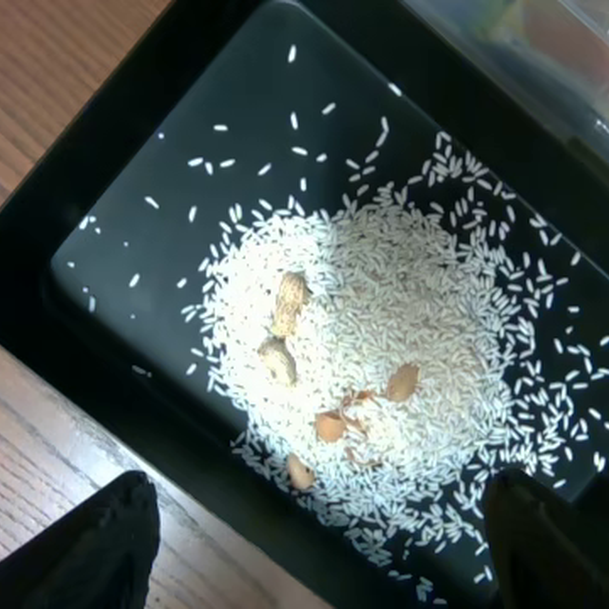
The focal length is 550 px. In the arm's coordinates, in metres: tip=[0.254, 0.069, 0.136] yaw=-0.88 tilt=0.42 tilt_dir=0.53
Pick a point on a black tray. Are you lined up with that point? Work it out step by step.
Black tray: at (171, 93)
Going straight down, the gripper lands at: (291, 370)
Error right in the picture ≈ -0.050 m
Error up in the picture ≈ 0.115 m
Picture right, in the arm's axes = (cos(yaw), sin(yaw)) = (cos(-0.88), sin(-0.88)) = (0.637, -0.771)
Picture up, in the arm's axes = (-sin(yaw), cos(yaw)) = (0.771, 0.637)
Move = error right * picture right + error up * picture up = -0.050 * (0.637, -0.771) + 0.115 * (0.771, 0.637) = (0.057, 0.112) m
Goal = tip + move = (0.254, 0.069) + (0.057, 0.112) = (0.311, 0.181) m
Distance to move = sqrt(0.057^2 + 0.112^2) = 0.126 m
Lined up (within 0.02 m)? 0.126 >= 0.02, so no
